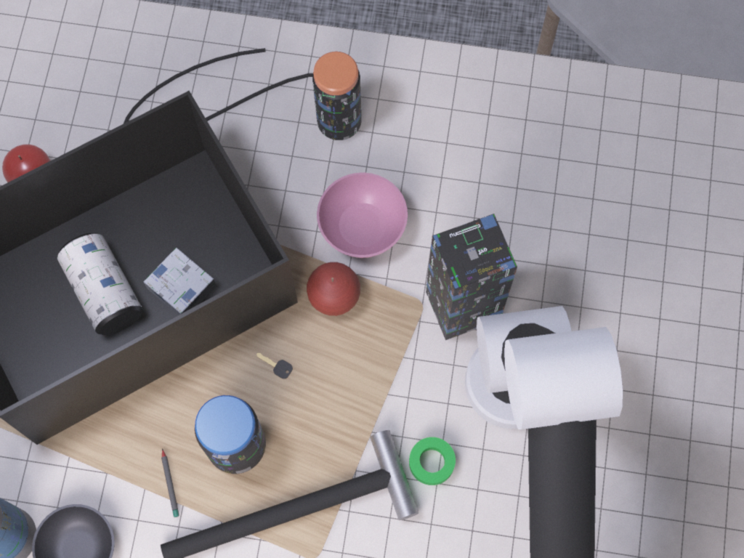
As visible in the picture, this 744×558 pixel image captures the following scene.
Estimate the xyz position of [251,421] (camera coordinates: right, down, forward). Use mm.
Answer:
(-142, 167, 1484)

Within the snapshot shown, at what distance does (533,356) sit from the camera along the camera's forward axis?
3.987ft

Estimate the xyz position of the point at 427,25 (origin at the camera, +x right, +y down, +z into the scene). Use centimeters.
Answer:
(12.4, -56.4, 280.2)

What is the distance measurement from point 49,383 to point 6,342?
0.08m

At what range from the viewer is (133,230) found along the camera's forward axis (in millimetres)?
1696

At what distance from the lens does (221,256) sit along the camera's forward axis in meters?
1.68

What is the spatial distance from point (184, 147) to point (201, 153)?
42 millimetres

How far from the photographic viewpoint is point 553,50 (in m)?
2.78

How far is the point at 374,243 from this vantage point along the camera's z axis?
168.9 cm

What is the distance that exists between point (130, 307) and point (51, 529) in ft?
0.95

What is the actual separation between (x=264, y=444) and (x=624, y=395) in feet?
1.53

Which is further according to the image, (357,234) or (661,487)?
(357,234)

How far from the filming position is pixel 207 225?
1.70 meters

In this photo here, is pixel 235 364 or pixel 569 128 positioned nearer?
pixel 235 364

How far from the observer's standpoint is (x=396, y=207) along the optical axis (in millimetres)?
1686

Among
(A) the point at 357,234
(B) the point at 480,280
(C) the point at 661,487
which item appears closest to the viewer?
(B) the point at 480,280

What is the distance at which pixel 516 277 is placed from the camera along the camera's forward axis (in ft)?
5.50
